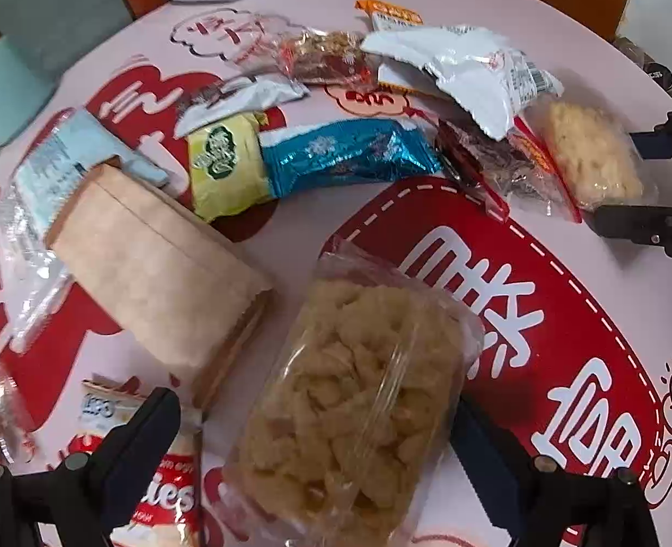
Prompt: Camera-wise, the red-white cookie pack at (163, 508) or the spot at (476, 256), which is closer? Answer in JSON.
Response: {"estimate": "red-white cookie pack at (163, 508)"}

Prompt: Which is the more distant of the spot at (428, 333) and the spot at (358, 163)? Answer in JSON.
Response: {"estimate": "spot at (358, 163)"}

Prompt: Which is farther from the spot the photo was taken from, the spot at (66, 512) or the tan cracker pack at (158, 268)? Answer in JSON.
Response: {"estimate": "tan cracker pack at (158, 268)"}

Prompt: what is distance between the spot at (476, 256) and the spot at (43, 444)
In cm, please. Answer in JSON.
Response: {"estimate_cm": 24.4}

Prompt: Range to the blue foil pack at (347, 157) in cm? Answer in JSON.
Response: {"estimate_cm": 14.2}

